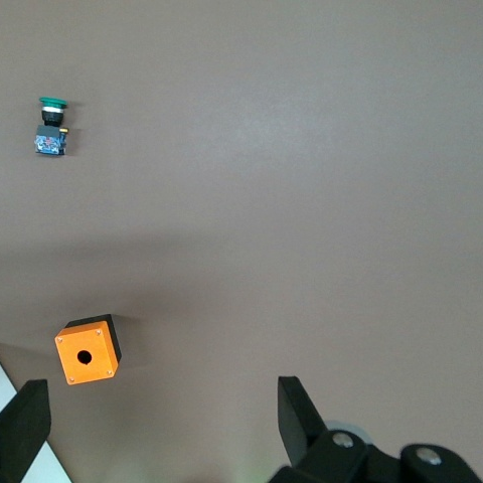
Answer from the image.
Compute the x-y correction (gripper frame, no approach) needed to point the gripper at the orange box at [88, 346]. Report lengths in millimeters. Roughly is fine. 134 left / 137 down
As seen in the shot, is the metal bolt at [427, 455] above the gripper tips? no
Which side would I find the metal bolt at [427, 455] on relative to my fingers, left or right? right
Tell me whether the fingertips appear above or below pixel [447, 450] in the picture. above
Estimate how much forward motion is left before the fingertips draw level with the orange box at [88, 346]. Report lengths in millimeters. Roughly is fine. 392
